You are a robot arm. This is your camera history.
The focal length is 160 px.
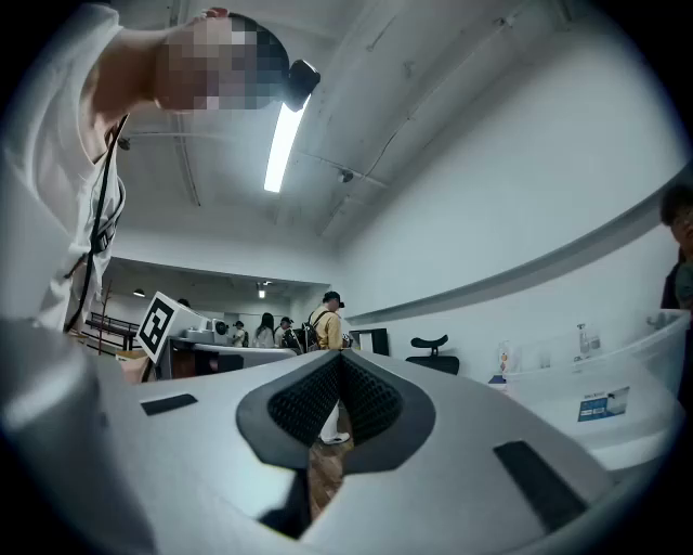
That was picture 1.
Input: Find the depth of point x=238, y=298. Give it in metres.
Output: ~4.73 meters
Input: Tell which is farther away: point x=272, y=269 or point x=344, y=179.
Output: point x=272, y=269
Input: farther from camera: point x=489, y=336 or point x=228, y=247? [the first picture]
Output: point x=228, y=247
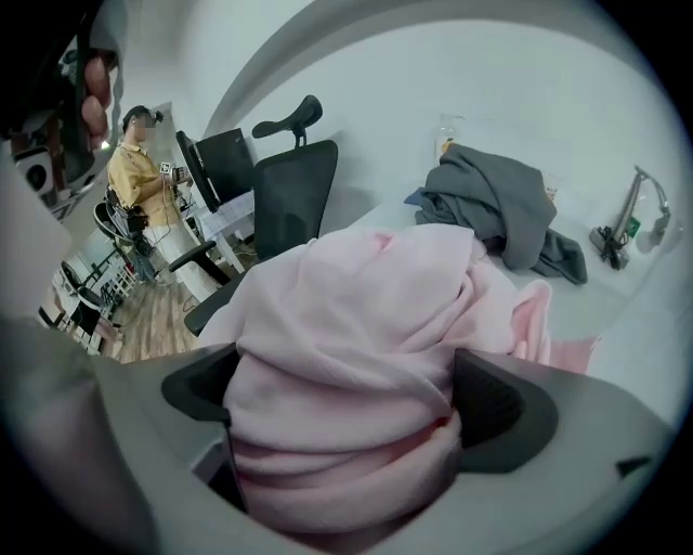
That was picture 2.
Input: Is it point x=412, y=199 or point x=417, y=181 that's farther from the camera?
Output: point x=417, y=181
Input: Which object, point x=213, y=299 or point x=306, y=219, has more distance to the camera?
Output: point x=306, y=219
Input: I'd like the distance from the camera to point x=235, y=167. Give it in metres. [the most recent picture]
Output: ~0.97 meters
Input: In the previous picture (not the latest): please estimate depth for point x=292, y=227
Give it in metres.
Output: ~3.13 meters
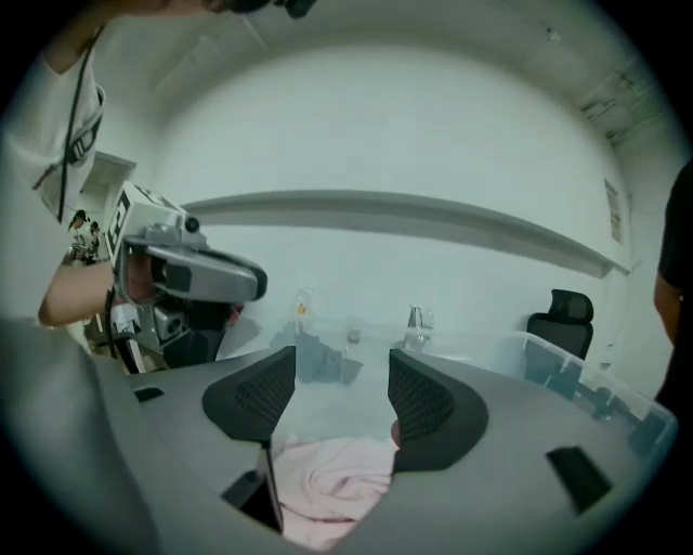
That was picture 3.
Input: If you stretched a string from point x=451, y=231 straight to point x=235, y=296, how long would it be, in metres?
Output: ~0.96 meters
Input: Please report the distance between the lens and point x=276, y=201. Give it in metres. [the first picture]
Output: ~2.56 meters
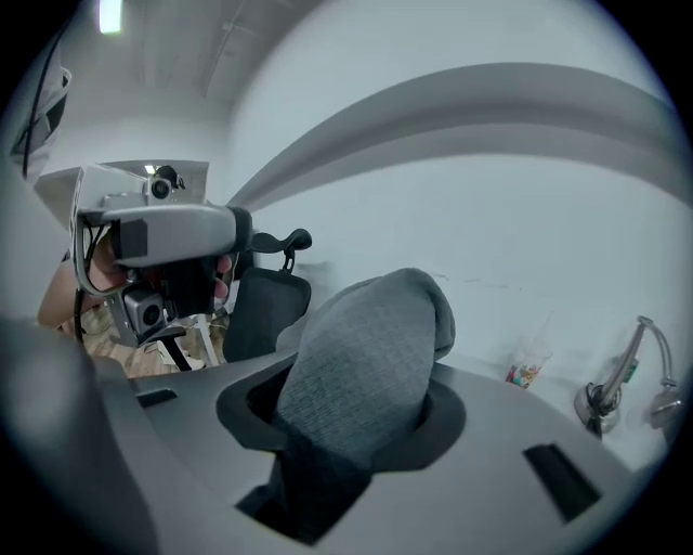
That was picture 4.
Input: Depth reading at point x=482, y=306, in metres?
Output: ~0.36 meters
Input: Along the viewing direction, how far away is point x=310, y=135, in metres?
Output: ~0.51 meters
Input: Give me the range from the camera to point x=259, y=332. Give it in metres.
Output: ~0.59 meters
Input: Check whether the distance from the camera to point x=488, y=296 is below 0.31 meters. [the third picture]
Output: no
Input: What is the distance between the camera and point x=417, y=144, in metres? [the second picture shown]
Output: ~0.47 meters
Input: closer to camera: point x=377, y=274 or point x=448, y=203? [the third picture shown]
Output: point x=448, y=203
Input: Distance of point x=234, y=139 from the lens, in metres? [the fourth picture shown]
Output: ~1.20 meters
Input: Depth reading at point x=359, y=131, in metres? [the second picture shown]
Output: ~0.56 meters
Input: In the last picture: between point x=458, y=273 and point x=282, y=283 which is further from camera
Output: point x=282, y=283
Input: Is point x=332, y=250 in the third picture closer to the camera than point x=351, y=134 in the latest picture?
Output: no
